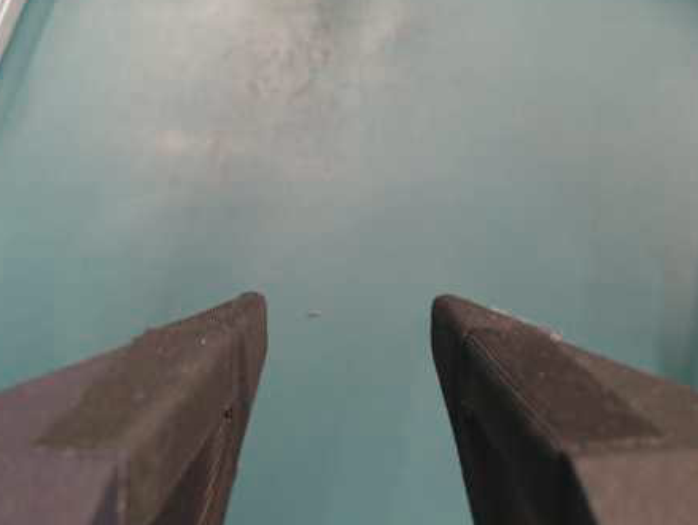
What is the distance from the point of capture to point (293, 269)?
0.274 metres

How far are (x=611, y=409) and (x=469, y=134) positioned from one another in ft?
0.707

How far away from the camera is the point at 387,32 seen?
1.033ft

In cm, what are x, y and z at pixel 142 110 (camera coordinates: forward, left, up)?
(29.7, 6.1, 4.5)

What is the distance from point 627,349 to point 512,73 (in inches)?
3.67

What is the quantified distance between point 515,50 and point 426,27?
0.093 feet

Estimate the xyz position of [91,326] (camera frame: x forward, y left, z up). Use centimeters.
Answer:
(26.3, 6.8, -1.7)

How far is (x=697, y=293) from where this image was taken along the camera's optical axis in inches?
10.84

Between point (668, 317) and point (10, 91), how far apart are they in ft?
0.652

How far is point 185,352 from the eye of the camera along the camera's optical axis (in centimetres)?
10.9

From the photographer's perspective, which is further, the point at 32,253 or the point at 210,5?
the point at 210,5

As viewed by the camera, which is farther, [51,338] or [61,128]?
[61,128]

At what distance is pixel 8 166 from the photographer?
0.286 m

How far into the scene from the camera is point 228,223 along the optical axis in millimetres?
280

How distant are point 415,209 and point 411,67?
0.050m

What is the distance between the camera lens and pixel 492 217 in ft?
0.933

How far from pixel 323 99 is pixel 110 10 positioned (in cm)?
7.5

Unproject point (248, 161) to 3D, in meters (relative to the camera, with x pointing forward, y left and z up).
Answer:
(0.290, 0.029, 0.029)

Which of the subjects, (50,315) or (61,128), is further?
(61,128)

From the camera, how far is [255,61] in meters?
0.307

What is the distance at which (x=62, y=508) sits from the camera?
0.069 m
